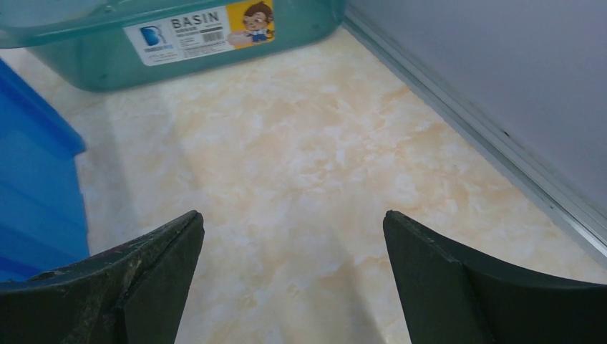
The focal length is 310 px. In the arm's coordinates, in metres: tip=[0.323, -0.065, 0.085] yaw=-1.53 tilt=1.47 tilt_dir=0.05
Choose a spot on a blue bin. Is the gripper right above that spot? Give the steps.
Blue bin: at (43, 218)
Where the gripper would land: (305, 265)
Offset right in the picture ≈ -0.153 m
Offset up in the picture ≈ 0.013 m
Picture right, in the arm's axes = (cos(yaw), sin(yaw)) = (cos(-1.53), sin(-1.53)) = (0.041, -0.999)
Picture up, in the arm's axes = (-sin(yaw), cos(yaw)) = (0.999, 0.041)
Move = offset right · picture right + offset up · picture up = -0.153 · (0.041, -0.999) + 0.013 · (0.999, 0.041) = (0.007, 0.153) m
Target = tip + move = (0.323, -0.065) + (0.007, 0.153) = (0.330, 0.088) m
Distance to move = √(0.007² + 0.153²) = 0.153 m
Lined up (within 0.02 m)? 0.153 ≥ 0.02, so no
